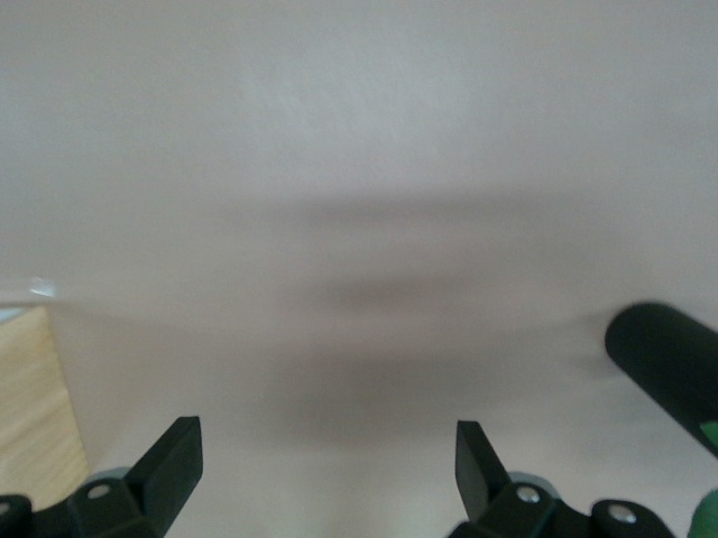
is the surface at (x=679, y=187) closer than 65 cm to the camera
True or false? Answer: true
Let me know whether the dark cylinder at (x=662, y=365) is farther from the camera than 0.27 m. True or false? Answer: true
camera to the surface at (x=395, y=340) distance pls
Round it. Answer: 54 cm
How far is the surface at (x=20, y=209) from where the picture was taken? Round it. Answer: 50 cm
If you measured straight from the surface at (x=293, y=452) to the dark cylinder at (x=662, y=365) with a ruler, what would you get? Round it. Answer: 45 cm
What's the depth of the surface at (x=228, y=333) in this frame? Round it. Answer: 54 cm
